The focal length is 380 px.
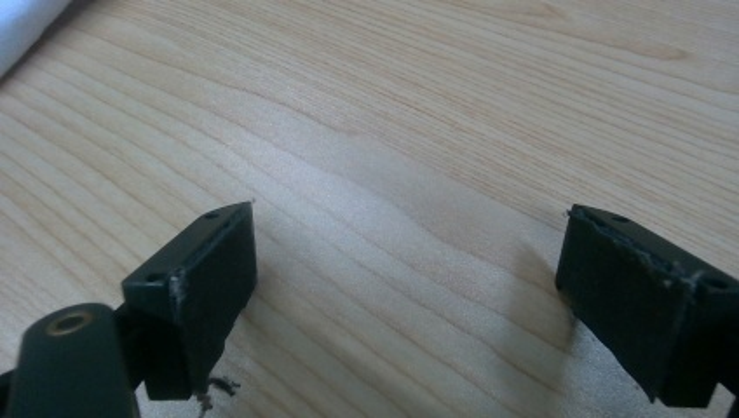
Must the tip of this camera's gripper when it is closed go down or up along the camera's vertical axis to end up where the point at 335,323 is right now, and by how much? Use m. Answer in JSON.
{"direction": "down", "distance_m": 0.023}

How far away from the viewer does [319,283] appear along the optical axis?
10.2 cm

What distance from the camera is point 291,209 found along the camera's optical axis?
0.11 metres

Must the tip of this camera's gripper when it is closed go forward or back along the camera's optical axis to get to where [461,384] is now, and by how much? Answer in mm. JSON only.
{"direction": "back", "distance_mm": 22}

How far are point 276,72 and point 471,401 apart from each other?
122 millimetres

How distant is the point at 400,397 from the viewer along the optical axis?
0.09 metres

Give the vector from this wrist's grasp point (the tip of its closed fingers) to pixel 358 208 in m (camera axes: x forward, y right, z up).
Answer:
(0.000, -0.012, 0.007)

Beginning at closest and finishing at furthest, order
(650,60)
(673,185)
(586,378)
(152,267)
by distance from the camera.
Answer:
1. (152,267)
2. (586,378)
3. (673,185)
4. (650,60)

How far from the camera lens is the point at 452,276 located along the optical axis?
0.338 ft

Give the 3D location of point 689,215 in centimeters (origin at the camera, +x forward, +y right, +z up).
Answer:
(11.1, 9.5, -0.2)

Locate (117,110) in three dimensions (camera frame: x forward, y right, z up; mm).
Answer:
(131, -87, 34)

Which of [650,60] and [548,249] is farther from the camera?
[650,60]

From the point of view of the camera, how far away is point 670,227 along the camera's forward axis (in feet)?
0.36

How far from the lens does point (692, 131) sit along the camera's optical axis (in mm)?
125

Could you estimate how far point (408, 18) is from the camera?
152mm

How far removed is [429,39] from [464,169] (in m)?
0.06

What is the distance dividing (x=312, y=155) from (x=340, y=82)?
33 millimetres

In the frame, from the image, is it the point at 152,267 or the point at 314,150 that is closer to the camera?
the point at 152,267

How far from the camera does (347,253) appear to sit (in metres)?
0.11

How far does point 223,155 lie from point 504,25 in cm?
11.9

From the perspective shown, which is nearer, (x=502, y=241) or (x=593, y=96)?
(x=502, y=241)

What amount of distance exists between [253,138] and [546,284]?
3.90 inches

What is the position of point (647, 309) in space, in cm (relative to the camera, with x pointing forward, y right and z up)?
(6.5, 4.8, -1.7)

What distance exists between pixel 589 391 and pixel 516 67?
4.26 inches

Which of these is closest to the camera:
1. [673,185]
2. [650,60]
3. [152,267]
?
[152,267]

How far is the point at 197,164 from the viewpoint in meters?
0.12

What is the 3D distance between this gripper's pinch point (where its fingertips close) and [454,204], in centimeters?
1.8
